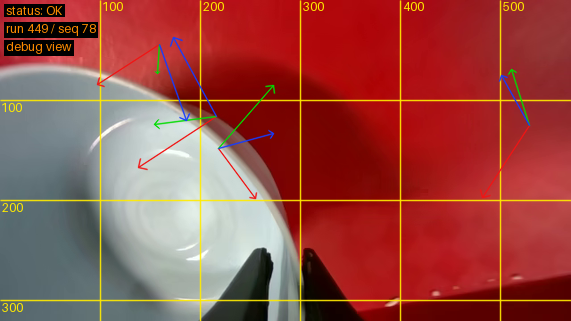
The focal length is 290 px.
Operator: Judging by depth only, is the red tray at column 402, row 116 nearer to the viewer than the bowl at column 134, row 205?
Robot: yep
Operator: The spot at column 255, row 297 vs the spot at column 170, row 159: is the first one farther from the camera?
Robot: nope
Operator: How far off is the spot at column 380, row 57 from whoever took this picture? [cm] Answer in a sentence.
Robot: I'd estimate 10.0 centimetres.
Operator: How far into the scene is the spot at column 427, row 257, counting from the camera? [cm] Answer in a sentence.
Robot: It's roughly 11.7 centimetres from the lens.
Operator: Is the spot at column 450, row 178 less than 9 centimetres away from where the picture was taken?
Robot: nope
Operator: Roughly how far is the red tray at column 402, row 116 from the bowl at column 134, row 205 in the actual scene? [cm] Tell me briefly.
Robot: Around 11.6 centimetres.
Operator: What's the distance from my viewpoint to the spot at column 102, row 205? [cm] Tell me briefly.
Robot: Looks like 12.7 centimetres.
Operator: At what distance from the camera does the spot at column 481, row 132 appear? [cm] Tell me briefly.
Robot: 10.3 centimetres from the camera.
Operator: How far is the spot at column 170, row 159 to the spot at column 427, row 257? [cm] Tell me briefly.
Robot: Close to 11.2 centimetres.
